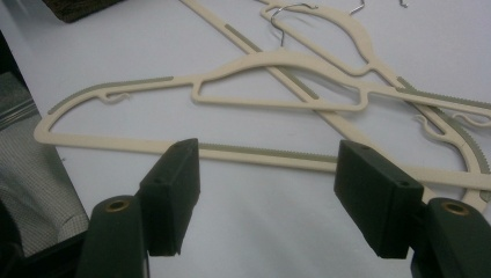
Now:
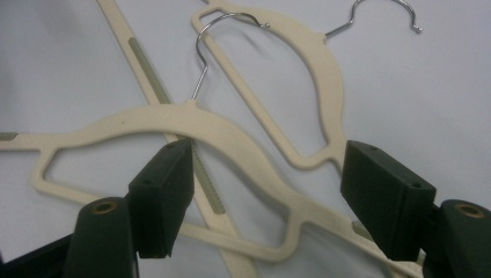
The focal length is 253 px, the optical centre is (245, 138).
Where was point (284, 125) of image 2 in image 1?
[339, 57]
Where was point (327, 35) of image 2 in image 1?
[350, 13]
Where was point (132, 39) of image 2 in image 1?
[227, 25]
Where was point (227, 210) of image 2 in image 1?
[320, 96]
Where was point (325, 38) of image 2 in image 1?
[350, 14]
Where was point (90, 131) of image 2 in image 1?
[220, 71]
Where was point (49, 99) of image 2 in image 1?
[184, 59]
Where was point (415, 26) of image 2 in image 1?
[403, 3]
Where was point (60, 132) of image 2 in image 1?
[199, 74]
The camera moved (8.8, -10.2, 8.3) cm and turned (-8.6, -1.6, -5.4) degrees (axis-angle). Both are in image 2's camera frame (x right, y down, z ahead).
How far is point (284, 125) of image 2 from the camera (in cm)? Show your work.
In image 1: (339, 57)
Lens distortion: small
Corrected for the turn = (339, 57) rotated by (8.6, 1.6, 5.4) degrees = (363, 22)
Parallax in y = 22 - 125 = -103 px
Pixels from centre = 22 - 138 = -116 px
Depth = (focal length × move down - pixels from centre × move ahead) / parallax = (253 × (-10.2) - (-116) × 8.3) / (-103) = (-2580.6 - (-962.8)) / (-103) = -1617.8 / (-103) = 15.7 cm
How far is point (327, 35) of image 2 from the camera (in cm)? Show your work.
In image 1: (350, 13)
Lens distortion: small
Corrected for the turn = (350, 13) rotated by (8.6, 1.6, 5.4) degrees = (383, -28)
Parallax in y = -28 - 35 = -63 px
Pixels from centre = -28 - 138 = -166 px
Depth = (focal length × move down - pixels from centre × move ahead) / parallax = (253 × (-10.2) - (-166) × 8.3) / (-63) = (-2580.6 - (-1377.8)) / (-63) = -1202.8 / (-63) = 19.1 cm
